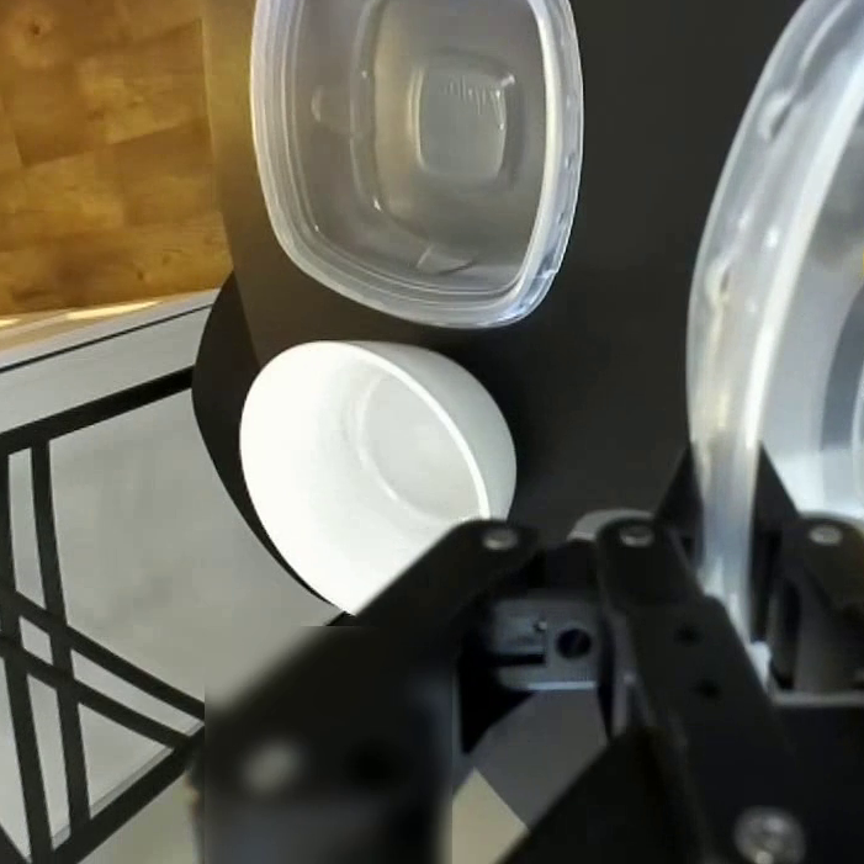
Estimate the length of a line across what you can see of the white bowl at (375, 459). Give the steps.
Real size ≈ 14.4 cm
Edges: (261, 519), (477, 381)
Size in pixels = √((477 - 261)² + (519 - 381)²) = 256 px
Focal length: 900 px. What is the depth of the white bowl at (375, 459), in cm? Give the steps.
Depth = focal length · real size / size in pixels = 900 · 14.4 / 256 = 50.6 cm
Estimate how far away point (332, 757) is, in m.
0.086
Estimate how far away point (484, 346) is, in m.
0.487
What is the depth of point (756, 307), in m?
0.144
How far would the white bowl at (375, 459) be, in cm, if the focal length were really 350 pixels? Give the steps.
Depth = focal length · real size / size in pixels = 350 · 14.4 / 256 = 19.7 cm
